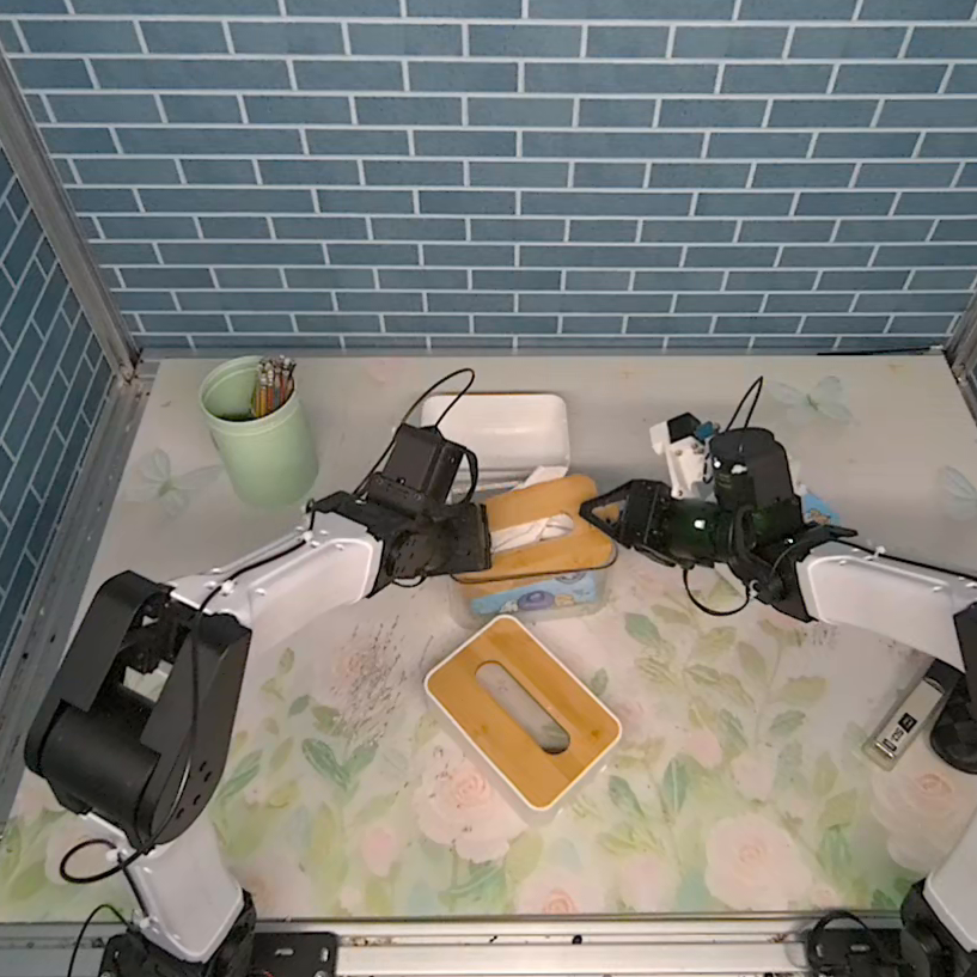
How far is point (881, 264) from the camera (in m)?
1.158
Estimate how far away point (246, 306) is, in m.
1.211
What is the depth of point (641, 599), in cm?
99.2
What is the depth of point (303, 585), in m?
0.580
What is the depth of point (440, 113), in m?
0.986
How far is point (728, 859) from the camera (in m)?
0.820
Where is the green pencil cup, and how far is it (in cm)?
(270, 458), 101.9 cm
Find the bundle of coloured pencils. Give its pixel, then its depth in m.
(274, 377), 0.958 m
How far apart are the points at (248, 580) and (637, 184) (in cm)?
71.7
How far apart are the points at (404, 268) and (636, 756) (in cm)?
66.2
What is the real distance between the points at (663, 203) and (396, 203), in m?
0.327
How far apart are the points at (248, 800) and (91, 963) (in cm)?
17.3
